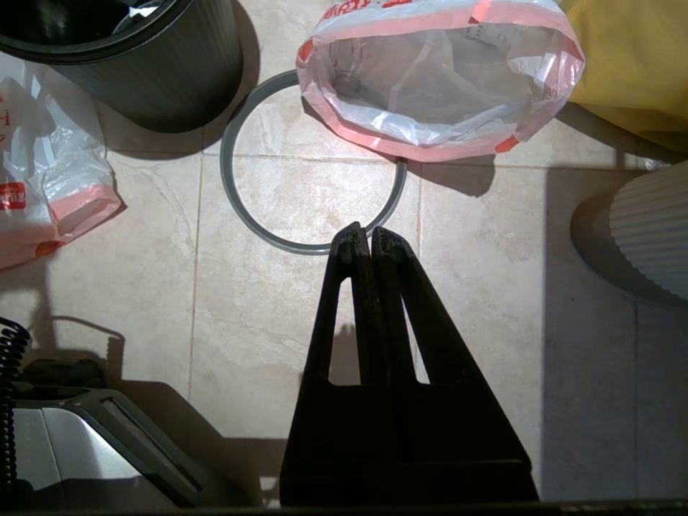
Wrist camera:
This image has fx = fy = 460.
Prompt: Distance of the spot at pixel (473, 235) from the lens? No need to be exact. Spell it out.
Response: sixty-four centimetres

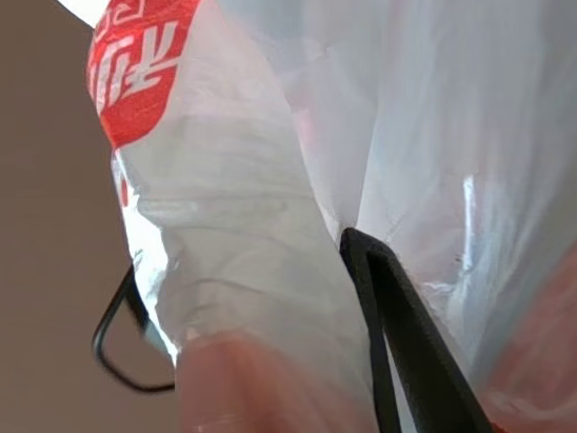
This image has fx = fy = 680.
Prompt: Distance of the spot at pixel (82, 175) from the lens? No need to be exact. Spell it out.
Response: seventy-six centimetres

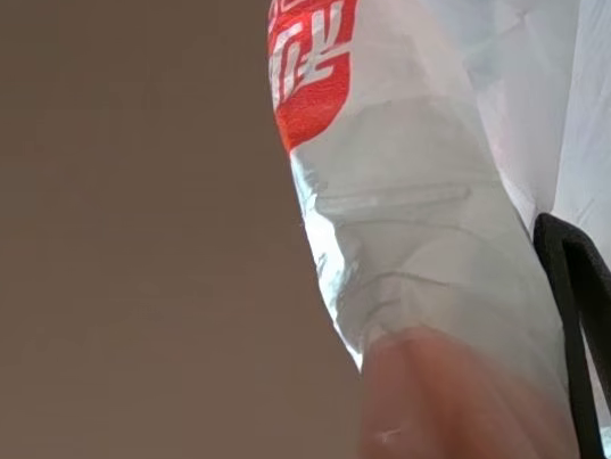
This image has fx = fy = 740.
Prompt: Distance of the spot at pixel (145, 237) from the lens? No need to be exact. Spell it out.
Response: eighty-two centimetres

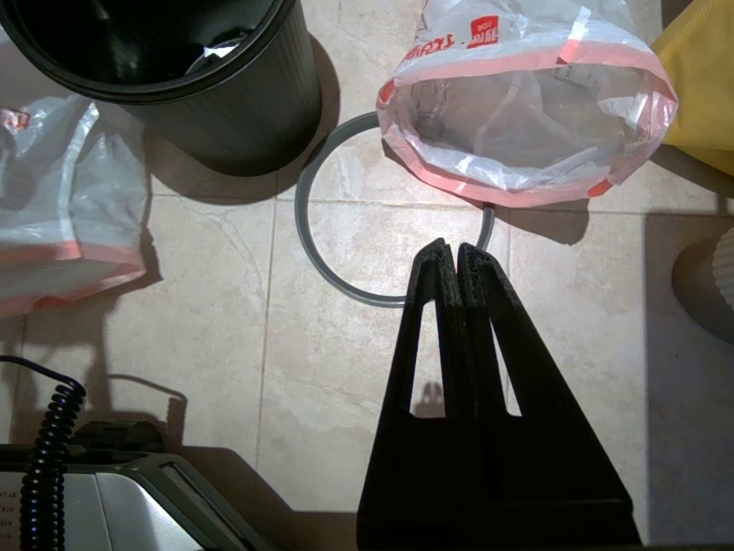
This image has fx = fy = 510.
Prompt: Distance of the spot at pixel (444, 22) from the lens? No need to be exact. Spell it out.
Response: fifty-four centimetres

